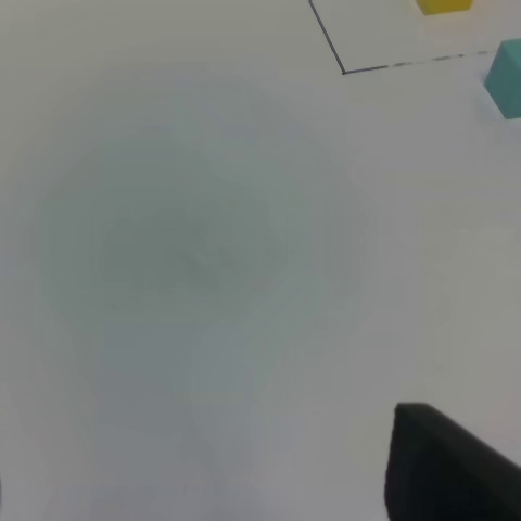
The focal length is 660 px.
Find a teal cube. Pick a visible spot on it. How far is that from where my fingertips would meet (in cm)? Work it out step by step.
Where the fingertips would meet: pixel (197, 425), depth ~ 12.4 cm
Teal cube: pixel (503, 81), depth ~ 49.2 cm
Forward = object depth - fingertip depth = 49.2 - 12.4 = 36.8 cm
Right of the fingertips ~ 23.6 cm
Down from the fingertips ~ -16.5 cm
Total distance = sqrt(forward**2 + right**2 + down**2) = sqrt(36.8**2 + 23.6**2 + (-16.5)**2) = 46.7 cm
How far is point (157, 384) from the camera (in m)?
0.367
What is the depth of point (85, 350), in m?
0.379
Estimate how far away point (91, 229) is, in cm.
42.9
